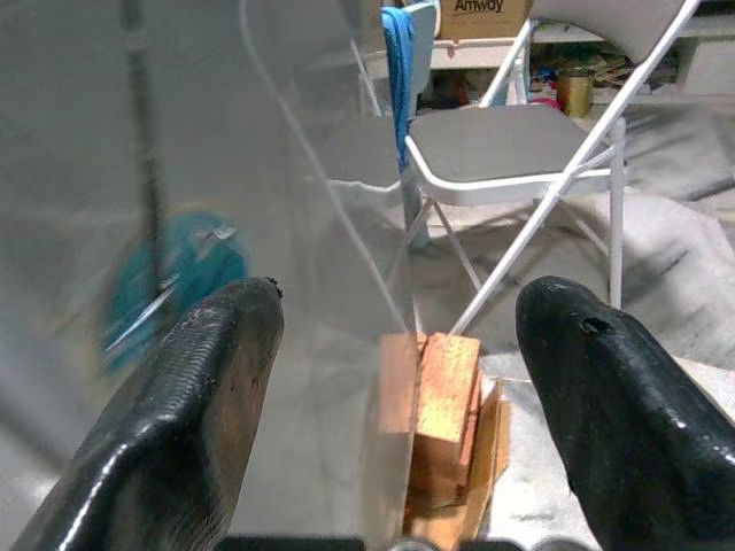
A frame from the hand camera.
> i need the depth for pixel (x=463, y=351)
A: 169.8 cm
B: 78.2 cm
B
> Could you estimate how far pixel (x=221, y=518) is from the camera?
A: 12.1 cm
B: 20.5 cm
C: 7.2 cm
D: 4.2 cm
C
> Pixel (x=459, y=488) — depth?
A: 75.2 cm
B: 126.2 cm
C: 211.9 cm
A
> What's the z-distance of pixel (x=482, y=351) from the camera?
A: 15.8 cm
B: 29.3 cm
C: 54.5 cm
D: 101.2 cm
D
> From where the camera is, is pixel (x=270, y=335) the more distant one compared to pixel (x=178, y=351)?
A: Yes
B: No
A
